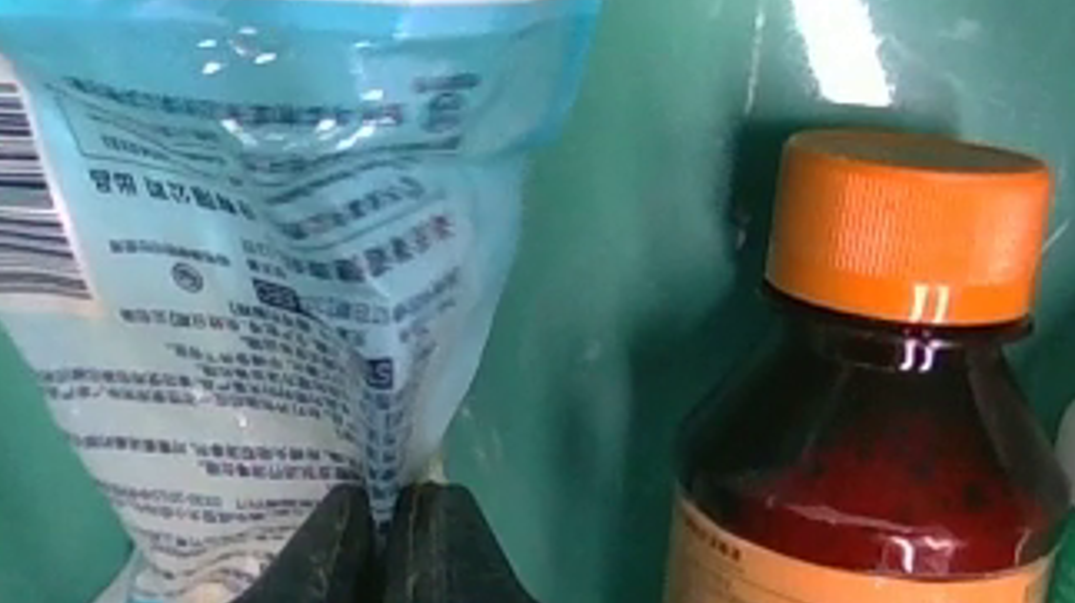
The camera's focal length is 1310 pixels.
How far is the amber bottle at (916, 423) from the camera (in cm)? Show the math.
True span ≈ 3.7 cm
Endpoints: (705, 400), (1043, 438)
Span in the image = √((1043 - 705)² + (438 - 400)²) = 340 px
Depth = focal length × true span / span in the image = 1310 × 3.7 / 340 = 14.3 cm
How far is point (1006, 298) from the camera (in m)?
0.136
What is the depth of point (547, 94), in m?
0.129
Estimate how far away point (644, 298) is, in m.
0.175
